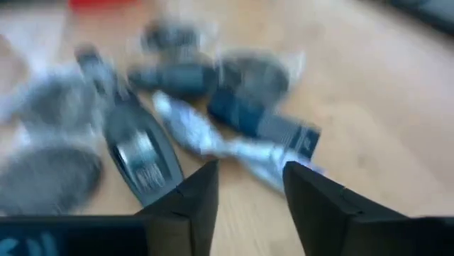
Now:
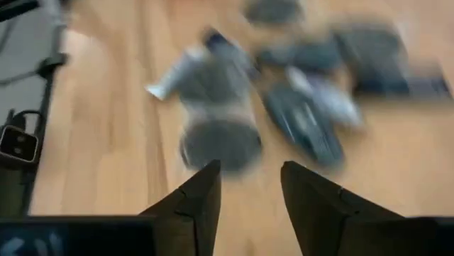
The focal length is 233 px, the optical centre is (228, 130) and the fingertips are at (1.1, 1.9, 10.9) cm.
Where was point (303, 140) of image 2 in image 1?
[136, 168]
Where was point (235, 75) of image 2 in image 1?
[96, 97]
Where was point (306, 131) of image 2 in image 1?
[141, 156]
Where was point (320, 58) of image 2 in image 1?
[190, 82]
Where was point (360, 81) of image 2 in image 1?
[225, 106]
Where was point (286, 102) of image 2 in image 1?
[128, 122]
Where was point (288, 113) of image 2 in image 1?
[126, 135]
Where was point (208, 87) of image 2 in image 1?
[60, 109]
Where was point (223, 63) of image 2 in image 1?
[87, 84]
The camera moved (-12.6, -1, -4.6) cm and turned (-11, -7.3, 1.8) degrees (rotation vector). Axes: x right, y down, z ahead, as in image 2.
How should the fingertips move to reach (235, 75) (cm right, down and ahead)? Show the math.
In image 1: (96, 97)
Lens distortion: small
Corrected for the turn = (96, 97) rotated by (11, 7.3, -1.8) degrees = (126, 57)
Parallax in x = 126 − 235 = -109 px
Pixels from centre = 126 − 228 = -102 px
Depth = (focal length × move right − pixels from centre × move ahead) ÷ parallax = (233 × (-12.6) − (-102) × (-4.6)) ÷ (-109) = (-2935.8 − 469.2) ÷ (-109) = -3405 ÷ (-109) = 31.2 cm
Right of the camera = (x − centre x) × depth ÷ focal length = (235 − 228) × 31.2 ÷ 233 = 0.9 cm
Down from the camera = (y − centre y) × depth ÷ focal length = (75 − 130) × 31.2 ÷ 233 = -7.4 cm
From the fingertips = (right, down, depth) − fingertips = (0.9, -7.4, 31.2) − (1.1, 1.9, 10.9) = (-0.2, -9.3, 20.3) cm
Between the fingers? no
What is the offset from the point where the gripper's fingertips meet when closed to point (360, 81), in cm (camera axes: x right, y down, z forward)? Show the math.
In image 1: (225, 106)
Lens distortion: small
Corrected for the turn = (225, 106) rotated by (11, 7.3, -1.8) degrees = (254, 59)
Parallax in x = 254 − 360 = -106 px
Pixels from centre = 254 − 228 = 26 px
Depth = (focal length × move right − pixels from centre × move ahead) ÷ parallax = (233 × (-12.6) − 26 × (-4.6)) ÷ (-106) = (-2935.8 − (-119.6)) ÷ (-106) = -2816.2 ÷ (-106) = 26.6 cm
Right of the camera ≈ 15.3 cm
Down from the camera ≈ -5.7 cm
From the fingertips = (right, down, depth) − fingertips = (15.3, -5.7, 26.6) − (1.1, 1.9, 10.9) = (14.2, -7.6, 15.7) cm
Between the fingers? no
